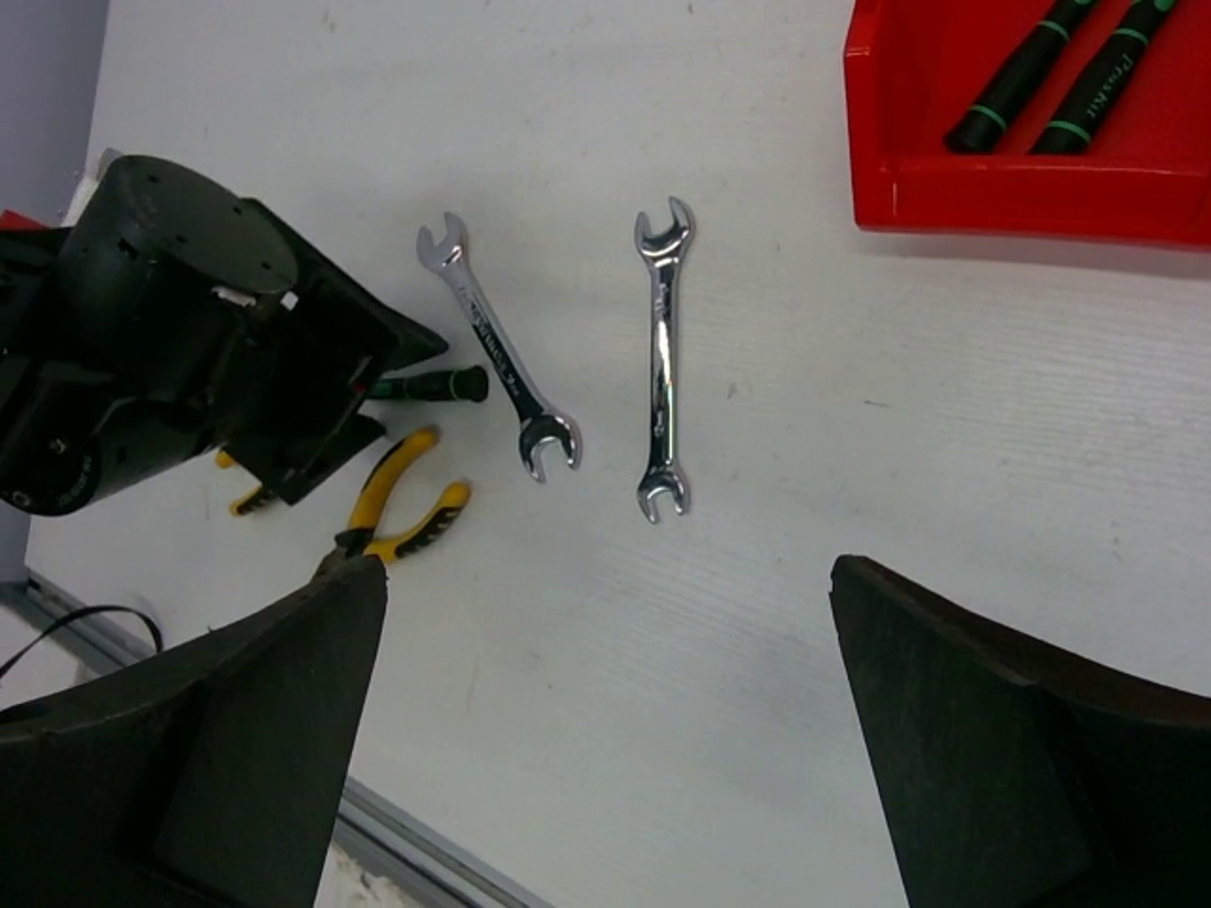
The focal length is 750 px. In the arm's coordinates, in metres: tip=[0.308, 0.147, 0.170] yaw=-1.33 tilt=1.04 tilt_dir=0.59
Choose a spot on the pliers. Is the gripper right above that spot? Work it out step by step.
Pliers: at (360, 540)
Going straight down, the gripper lands at: (836, 553)
Error right in the picture: about -0.270 m
Error up in the picture: about 0.009 m
Picture right, in the arm's axes = (cos(yaw), sin(yaw)) = (cos(-1.33), sin(-1.33)) = (0.238, -0.971)
Picture up, in the arm's axes = (-sin(yaw), cos(yaw)) = (0.971, 0.238)
Move = error right * picture right + error up * picture up = -0.270 * (0.238, -0.971) + 0.009 * (0.971, 0.238) = (-0.056, 0.264) m
New position = tip + move = (0.308, 0.147) + (-0.056, 0.264) = (0.252, 0.411) m
Distance to move = sqrt((-0.056)^2 + 0.264^2) = 0.270 m
Lined up (within 0.02 m)? 0.270 >= 0.02, so no
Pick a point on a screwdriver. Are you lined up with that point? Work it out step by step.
Screwdriver: at (1018, 76)
Going straight down, the gripper lands at: (836, 553)
Error right in the picture: about 0.078 m
Error up in the picture: about 0.169 m
Picture right, in the arm's axes = (cos(yaw), sin(yaw)) = (cos(-1.33), sin(-1.33)) = (0.238, -0.971)
Picture up, in the arm's axes = (-sin(yaw), cos(yaw)) = (0.971, 0.238)
Move = error right * picture right + error up * picture up = 0.078 * (0.238, -0.971) + 0.169 * (0.971, 0.238) = (0.183, -0.036) m
New position = tip + move = (0.308, 0.147) + (0.183, -0.036) = (0.491, 0.111) m
Distance to move = sqrt(0.183^2 + (-0.036)^2) = 0.187 m
Lined up (within 0.02 m)? 0.187 >= 0.02, so no
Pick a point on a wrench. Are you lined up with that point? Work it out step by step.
Wrench: at (544, 426)
Going straight down, the gripper lands at: (836, 553)
Error right in the picture: about -0.142 m
Error up in the picture: about 0.064 m
Picture right, in the arm's axes = (cos(yaw), sin(yaw)) = (cos(-1.33), sin(-1.33)) = (0.238, -0.971)
Picture up, in the arm's axes = (-sin(yaw), cos(yaw)) = (0.971, 0.238)
Move = error right * picture right + error up * picture up = -0.142 * (0.238, -0.971) + 0.064 * (0.971, 0.238) = (0.028, 0.153) m
New position = tip + move = (0.308, 0.147) + (0.028, 0.153) = (0.336, 0.300) m
Distance to move = sqrt(0.028^2 + 0.153^2) = 0.156 m
Lined up (within 0.02 m)? 0.156 >= 0.02, so no
